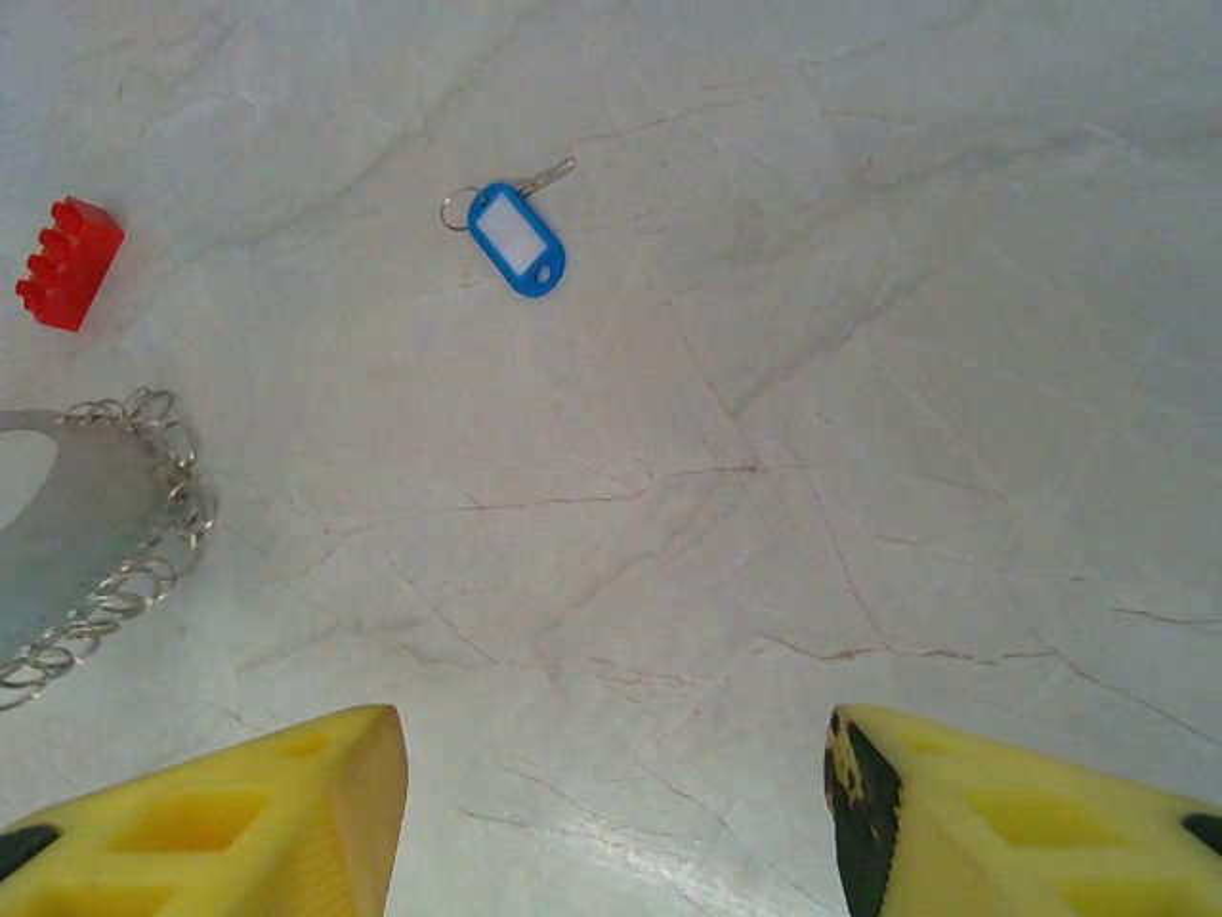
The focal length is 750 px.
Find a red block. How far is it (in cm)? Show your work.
Pixel: (69, 264)
Edge pixels: (42, 324), (95, 207)
Span in pixels = √((95 − 42)² + (324 − 207)²) = 128 px
True span ≈ 6.9 cm
Depth = focal length × true span ÷ span in pixels = 750 × 6.9 ÷ 128 = 40.4 cm
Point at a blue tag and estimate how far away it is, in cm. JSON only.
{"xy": [516, 237], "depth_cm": 25.6}
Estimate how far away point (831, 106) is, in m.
0.208
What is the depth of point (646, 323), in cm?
23.0
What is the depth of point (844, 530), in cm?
19.3
